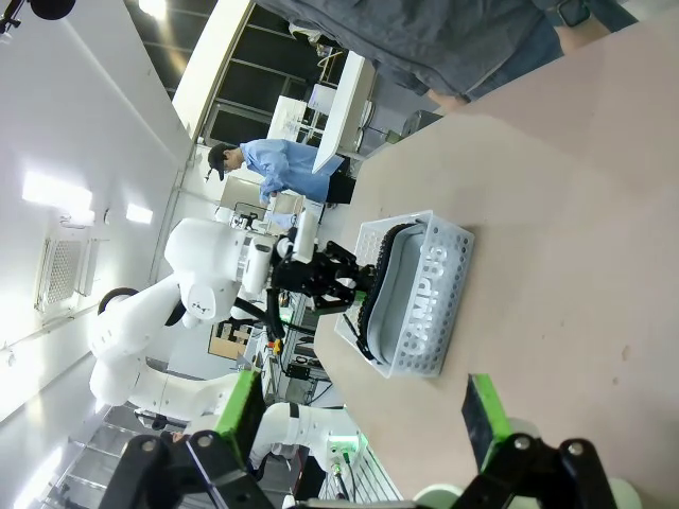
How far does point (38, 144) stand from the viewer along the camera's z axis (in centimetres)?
179.5

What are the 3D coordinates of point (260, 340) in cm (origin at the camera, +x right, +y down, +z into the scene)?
(-65.2, 63.1, 306.5)

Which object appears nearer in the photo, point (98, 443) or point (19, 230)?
point (19, 230)

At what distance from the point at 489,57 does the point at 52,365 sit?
3.646 meters

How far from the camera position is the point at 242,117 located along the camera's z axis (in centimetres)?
568.2

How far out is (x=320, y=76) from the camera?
548.2 cm

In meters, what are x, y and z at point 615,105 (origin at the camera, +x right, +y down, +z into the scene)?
(0.257, -0.148, 0.270)

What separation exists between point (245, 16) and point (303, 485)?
6155 millimetres

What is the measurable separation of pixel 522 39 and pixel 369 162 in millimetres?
663

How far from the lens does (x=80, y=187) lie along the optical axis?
2.533 metres

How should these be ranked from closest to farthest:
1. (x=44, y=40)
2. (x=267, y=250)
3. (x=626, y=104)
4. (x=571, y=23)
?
(x=626, y=104) < (x=571, y=23) < (x=267, y=250) < (x=44, y=40)

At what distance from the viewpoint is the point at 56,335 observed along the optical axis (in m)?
2.627

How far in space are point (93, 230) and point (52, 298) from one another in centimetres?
80.9

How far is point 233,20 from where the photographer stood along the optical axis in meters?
4.962

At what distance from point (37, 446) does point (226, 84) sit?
18.178ft

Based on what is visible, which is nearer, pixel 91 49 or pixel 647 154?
pixel 647 154

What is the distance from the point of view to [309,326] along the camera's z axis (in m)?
2.522

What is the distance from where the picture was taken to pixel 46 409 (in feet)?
8.288

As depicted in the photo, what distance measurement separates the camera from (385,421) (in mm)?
574

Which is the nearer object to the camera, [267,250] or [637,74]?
[637,74]

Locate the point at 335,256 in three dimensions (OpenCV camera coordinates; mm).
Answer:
(-7, -13, 644)

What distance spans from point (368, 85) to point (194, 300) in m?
1.526

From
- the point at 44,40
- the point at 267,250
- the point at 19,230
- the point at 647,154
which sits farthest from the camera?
the point at 19,230
